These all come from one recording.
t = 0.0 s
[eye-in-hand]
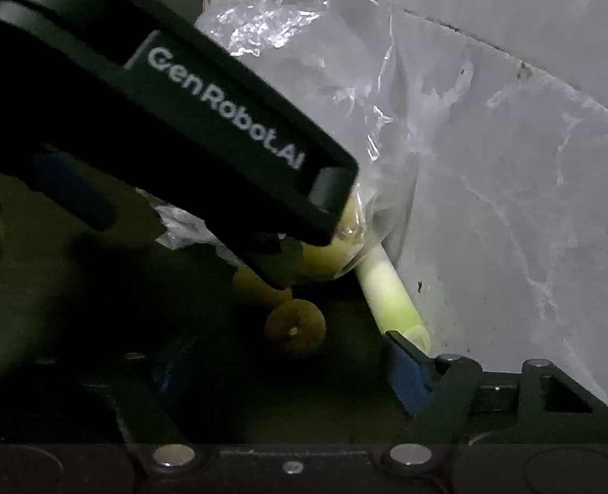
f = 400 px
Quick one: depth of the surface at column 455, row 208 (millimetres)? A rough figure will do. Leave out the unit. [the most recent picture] 163
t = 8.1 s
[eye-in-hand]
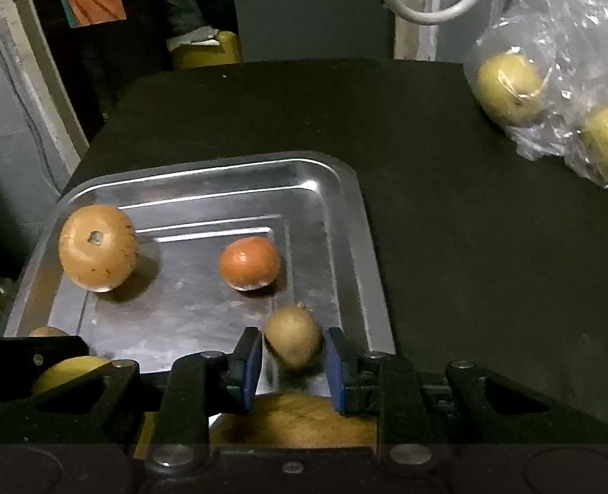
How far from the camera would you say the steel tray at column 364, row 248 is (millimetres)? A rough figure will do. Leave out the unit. 202
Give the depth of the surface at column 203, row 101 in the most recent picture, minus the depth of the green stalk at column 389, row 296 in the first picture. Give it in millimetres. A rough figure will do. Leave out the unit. 142
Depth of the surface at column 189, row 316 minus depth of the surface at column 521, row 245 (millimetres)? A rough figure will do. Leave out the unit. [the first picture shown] 67
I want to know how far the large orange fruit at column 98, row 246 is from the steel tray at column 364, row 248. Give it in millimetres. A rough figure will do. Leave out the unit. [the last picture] 137
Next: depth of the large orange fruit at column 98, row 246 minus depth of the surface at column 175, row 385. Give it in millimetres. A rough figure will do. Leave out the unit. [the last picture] 111
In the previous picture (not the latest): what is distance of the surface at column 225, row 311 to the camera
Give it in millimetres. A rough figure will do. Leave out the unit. 195
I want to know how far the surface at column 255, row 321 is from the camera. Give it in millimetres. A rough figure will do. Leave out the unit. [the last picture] 197
